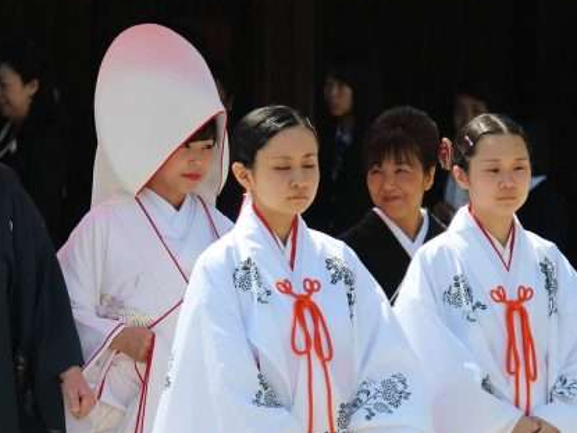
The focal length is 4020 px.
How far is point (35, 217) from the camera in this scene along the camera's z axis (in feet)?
36.3

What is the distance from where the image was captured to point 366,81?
16.7 m

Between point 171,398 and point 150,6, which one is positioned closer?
point 171,398

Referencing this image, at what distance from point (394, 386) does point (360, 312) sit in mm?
273

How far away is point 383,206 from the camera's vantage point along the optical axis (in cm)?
1278

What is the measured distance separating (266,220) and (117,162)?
4.75ft

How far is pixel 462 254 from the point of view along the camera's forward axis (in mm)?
11663

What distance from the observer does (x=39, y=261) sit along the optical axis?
11035 millimetres

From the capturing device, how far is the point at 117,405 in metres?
12.2

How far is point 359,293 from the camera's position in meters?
11.0

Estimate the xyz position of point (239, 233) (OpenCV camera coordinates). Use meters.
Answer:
(-0.13, 0.05, 10.92)

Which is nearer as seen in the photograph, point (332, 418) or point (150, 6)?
point (332, 418)

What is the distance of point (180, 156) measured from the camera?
12.3 meters

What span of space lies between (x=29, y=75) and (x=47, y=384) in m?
4.95

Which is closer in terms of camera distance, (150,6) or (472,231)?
(472,231)

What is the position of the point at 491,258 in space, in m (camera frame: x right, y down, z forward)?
(0.59, 0.12, 11.67)

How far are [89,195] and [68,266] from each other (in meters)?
5.38

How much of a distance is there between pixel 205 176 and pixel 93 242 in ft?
1.47

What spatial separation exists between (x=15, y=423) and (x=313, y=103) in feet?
23.2

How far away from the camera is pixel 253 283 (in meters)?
10.8

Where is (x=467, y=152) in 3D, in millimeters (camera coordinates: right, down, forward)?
(525, -187, 11764)
